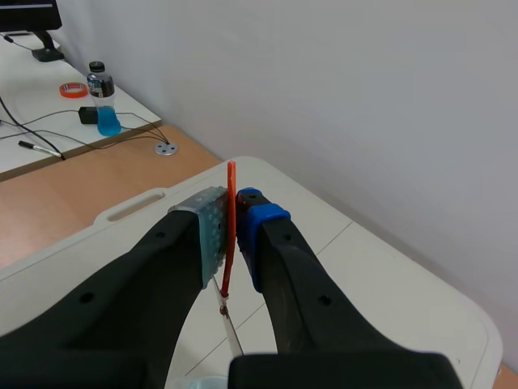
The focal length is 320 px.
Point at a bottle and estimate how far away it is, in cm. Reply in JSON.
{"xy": [101, 87], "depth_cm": 89.2}
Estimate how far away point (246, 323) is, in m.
0.42
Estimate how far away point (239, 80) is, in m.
0.80
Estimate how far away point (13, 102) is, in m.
1.04
